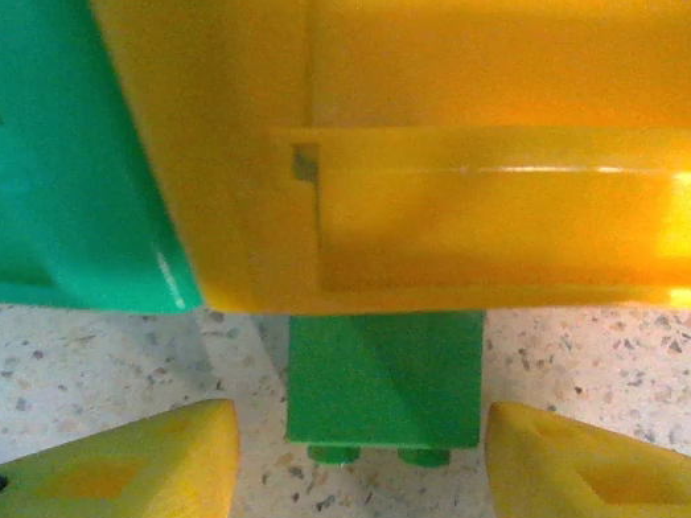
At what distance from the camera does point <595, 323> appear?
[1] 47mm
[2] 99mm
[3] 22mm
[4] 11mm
[2]
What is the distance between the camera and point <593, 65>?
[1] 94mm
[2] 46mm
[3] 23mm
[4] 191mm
[1]
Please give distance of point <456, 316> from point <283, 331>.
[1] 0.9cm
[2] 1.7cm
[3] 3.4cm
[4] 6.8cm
[3]
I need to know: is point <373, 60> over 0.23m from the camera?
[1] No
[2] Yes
[1]
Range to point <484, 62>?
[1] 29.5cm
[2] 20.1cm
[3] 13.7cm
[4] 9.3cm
[4]
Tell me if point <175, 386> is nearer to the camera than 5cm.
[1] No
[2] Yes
[1]
